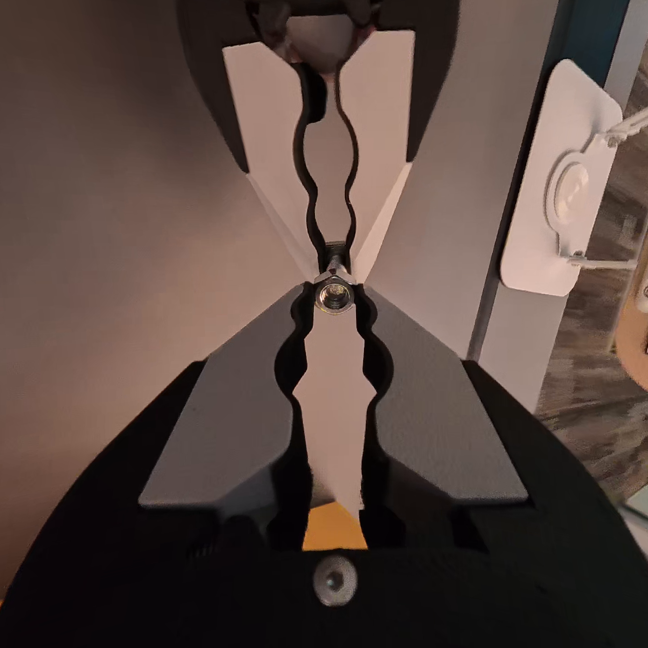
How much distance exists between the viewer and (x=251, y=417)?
0.261ft

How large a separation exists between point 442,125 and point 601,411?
2985 millimetres

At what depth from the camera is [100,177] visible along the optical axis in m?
0.200

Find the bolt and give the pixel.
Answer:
[336, 259]

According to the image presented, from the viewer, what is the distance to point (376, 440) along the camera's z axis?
7.4 centimetres

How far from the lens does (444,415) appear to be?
0.078m

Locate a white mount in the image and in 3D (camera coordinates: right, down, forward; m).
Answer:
(557, 176), at (0.247, -0.155, 0.383)

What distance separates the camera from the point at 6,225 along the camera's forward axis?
0.612 feet

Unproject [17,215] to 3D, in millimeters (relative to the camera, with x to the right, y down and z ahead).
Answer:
(-147, -52, 188)

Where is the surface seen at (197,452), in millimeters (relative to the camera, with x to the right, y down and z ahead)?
(-24, 24, 73)

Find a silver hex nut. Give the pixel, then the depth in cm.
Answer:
(332,300), 15.0 cm

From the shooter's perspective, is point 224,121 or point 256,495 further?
point 224,121

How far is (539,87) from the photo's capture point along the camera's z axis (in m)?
0.348

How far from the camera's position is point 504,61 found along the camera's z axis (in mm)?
316

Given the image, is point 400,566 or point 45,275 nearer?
point 400,566

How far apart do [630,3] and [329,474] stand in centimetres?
57.6

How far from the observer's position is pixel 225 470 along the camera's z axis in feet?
0.228

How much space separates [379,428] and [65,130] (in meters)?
0.210

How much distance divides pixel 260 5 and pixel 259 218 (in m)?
0.131
